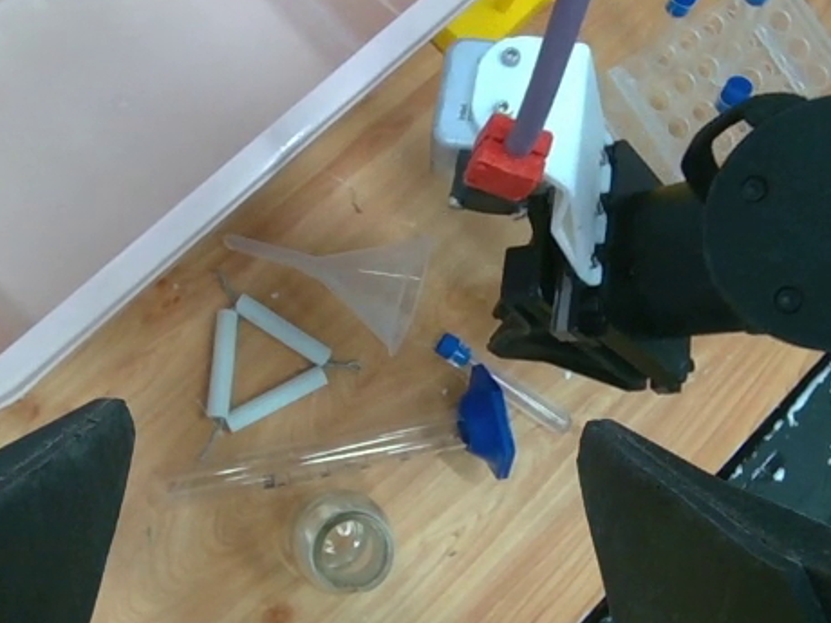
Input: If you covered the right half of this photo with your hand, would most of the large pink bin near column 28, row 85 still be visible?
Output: yes
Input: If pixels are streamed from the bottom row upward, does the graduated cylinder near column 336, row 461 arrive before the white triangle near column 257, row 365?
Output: yes
